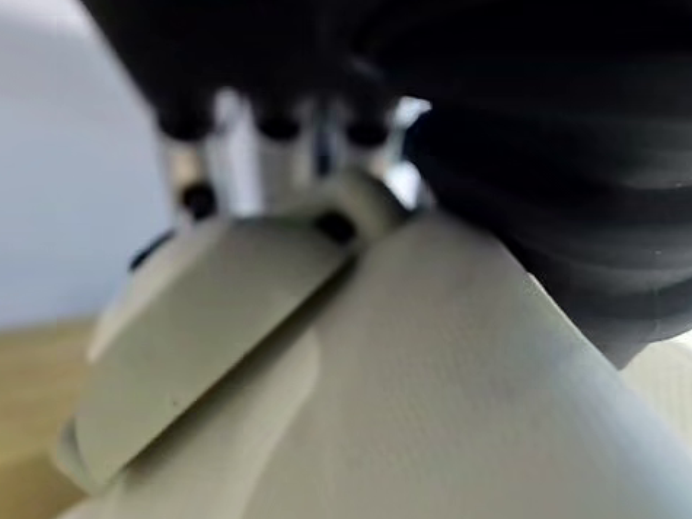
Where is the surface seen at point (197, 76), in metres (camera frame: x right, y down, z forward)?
(-0.030, -0.036, 0.095)

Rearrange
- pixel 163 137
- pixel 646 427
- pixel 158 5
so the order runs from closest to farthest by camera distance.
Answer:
1. pixel 646 427
2. pixel 158 5
3. pixel 163 137

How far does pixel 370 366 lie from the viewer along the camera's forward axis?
0.219 feet

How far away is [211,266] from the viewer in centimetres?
8.3

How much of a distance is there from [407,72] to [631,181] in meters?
0.04

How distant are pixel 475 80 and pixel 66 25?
0.22 metres

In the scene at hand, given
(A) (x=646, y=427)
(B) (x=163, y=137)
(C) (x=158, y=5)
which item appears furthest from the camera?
(B) (x=163, y=137)

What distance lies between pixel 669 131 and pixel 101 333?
9.7 cm

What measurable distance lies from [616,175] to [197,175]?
0.301 ft

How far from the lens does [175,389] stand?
0.248 feet

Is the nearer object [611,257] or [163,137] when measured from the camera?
[611,257]

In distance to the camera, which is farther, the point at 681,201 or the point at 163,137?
the point at 163,137

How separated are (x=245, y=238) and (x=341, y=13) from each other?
1.55 inches

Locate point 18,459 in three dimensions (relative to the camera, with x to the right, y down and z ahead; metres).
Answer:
(-0.115, 0.070, 0.155)

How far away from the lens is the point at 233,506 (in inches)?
2.42

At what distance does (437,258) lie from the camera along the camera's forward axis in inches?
2.99

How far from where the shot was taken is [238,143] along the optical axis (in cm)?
11.4

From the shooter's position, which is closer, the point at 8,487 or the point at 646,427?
the point at 646,427

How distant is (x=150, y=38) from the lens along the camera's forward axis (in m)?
0.09

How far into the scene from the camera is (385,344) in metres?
0.07

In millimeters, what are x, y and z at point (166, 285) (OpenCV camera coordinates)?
(-33, 5, 83)

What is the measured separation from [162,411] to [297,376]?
25 mm

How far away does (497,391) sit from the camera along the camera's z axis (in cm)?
6.0
